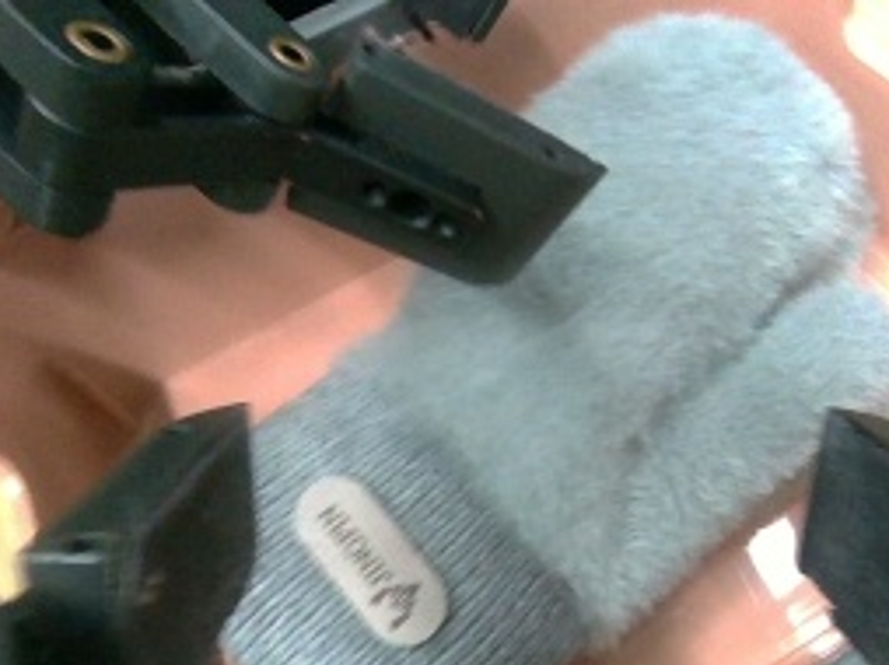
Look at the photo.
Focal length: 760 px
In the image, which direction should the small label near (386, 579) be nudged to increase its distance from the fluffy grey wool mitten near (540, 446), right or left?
left
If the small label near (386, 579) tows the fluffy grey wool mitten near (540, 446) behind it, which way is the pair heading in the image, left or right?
left
